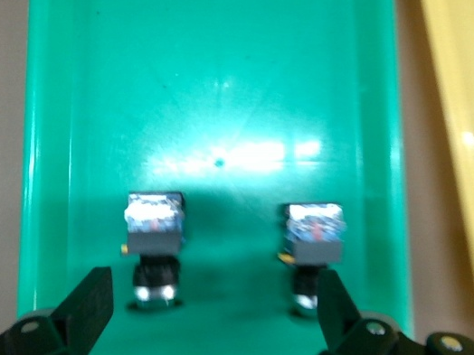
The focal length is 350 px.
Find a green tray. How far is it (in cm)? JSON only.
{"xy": [214, 68], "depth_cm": 26.3}
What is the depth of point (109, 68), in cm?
25.7
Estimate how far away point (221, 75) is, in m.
0.263
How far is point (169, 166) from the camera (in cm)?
25.4
